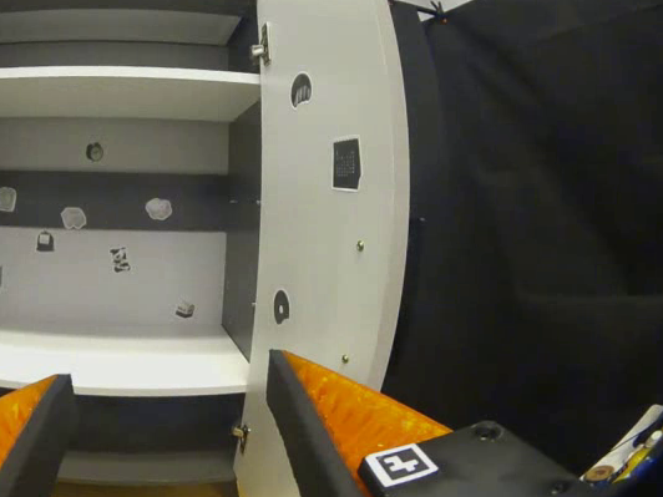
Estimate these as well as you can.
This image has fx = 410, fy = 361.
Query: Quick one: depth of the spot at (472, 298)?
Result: ~123.2 centimetres
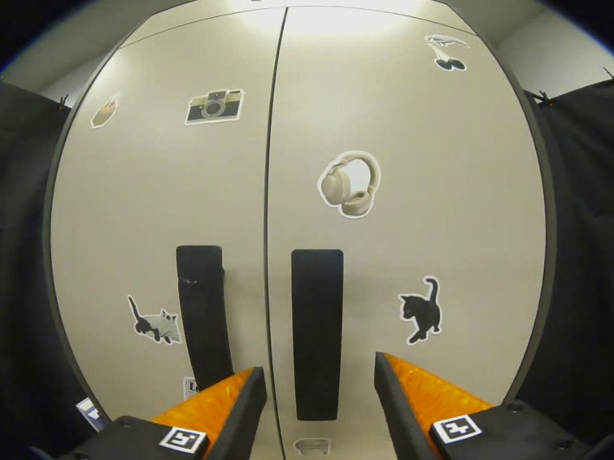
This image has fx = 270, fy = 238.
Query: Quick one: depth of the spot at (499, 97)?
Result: ~17.9 centimetres
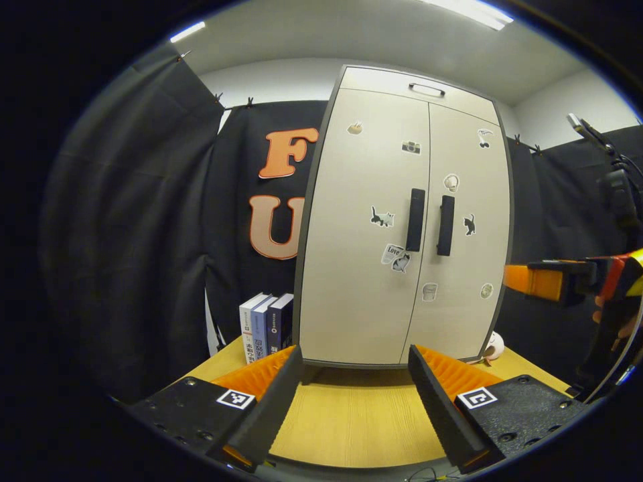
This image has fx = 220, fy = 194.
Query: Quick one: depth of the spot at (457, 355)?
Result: ~43.7 centimetres
